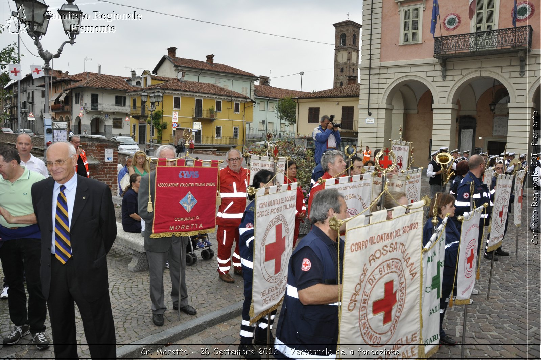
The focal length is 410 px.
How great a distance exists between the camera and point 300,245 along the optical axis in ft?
9.77

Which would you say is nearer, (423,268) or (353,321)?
(353,321)

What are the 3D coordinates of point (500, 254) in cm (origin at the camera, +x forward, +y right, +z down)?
(874, 486, 156)

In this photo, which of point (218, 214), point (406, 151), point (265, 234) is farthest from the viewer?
point (406, 151)

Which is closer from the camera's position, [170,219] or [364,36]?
[170,219]

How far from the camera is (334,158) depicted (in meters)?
6.03

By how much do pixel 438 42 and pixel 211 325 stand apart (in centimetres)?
2219

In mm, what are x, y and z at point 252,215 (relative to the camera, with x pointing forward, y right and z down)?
(4355, -190, 374)

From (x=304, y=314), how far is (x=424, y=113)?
90.8 feet

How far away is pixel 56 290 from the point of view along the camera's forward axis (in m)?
3.55

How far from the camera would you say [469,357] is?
4.55 metres

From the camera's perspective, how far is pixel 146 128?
53500 mm

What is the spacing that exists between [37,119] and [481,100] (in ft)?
243

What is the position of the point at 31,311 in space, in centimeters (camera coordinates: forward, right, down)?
(438, -253, 139)

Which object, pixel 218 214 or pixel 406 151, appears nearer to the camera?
pixel 218 214

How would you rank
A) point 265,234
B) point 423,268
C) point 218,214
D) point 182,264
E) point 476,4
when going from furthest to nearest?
point 476,4, point 218,214, point 182,264, point 265,234, point 423,268

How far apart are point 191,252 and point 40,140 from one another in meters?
21.4

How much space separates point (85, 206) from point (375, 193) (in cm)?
442

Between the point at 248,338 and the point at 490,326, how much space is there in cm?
323

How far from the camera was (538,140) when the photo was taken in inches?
779

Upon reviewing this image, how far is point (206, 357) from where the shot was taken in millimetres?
4410

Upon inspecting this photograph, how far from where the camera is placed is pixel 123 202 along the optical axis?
24.1 ft

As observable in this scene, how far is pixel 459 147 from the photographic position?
26891 mm
